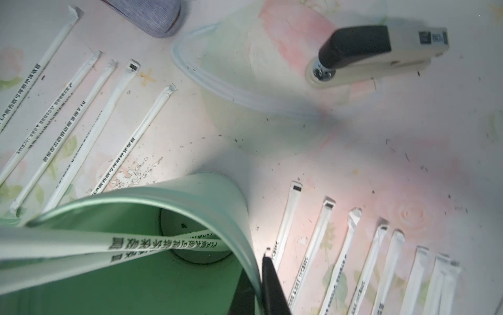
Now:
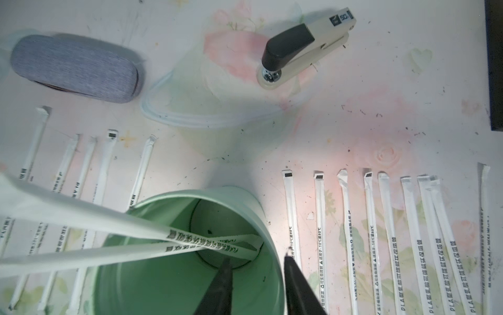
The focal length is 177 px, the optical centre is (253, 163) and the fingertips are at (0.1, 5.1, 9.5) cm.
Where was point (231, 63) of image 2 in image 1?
[284, 40]
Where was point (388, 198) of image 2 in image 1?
[394, 262]
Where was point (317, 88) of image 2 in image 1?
[367, 107]
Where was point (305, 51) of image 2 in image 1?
[373, 60]
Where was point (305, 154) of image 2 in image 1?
[324, 175]
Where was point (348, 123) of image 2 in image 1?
[384, 162]
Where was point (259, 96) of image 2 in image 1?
[299, 90]
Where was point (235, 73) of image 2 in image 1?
[284, 53]
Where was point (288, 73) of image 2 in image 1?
[341, 78]
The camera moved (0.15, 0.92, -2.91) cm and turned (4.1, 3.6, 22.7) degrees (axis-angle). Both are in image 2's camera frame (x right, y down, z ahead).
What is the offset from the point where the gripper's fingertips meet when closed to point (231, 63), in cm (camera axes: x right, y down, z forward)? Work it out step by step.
Same point in image 1: (284, 40)
Lens distortion: small
Corrected for the turn = (284, 40) rotated by (-4.1, -3.6, -22.7) degrees = (227, 58)
Parallax in y = 58 - 63 = -5 px, too small to triangulate
Estimated depth: about 27.4 cm
Right of the camera: about -3.4 cm
Down from the camera: about -14.5 cm
Offset = (right, down, depth) - fingertips = (-3.4, -14.5, 27.4) - (0.1, 5.1, 9.5) = (-3.5, -19.6, 17.9) cm
Is that point where the fingertips would close? no
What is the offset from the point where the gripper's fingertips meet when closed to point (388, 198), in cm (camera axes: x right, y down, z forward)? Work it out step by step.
Same point in image 1: (394, 262)
Lens distortion: small, but non-square pixels can throw off triangulation
Estimated depth: about 25.7 cm
Right of the camera: about 19.6 cm
Down from the camera: about 4.7 cm
Offset = (right, down, depth) - fingertips = (19.6, 4.7, 25.7) - (0.1, 5.1, 9.5) = (19.5, -0.4, 16.2) cm
Is that point where the fingertips would close? no
